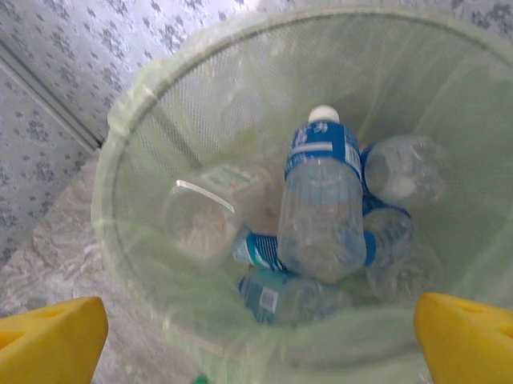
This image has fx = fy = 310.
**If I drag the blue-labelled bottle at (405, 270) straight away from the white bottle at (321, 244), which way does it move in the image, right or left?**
right

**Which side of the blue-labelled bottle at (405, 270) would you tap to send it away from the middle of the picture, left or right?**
left

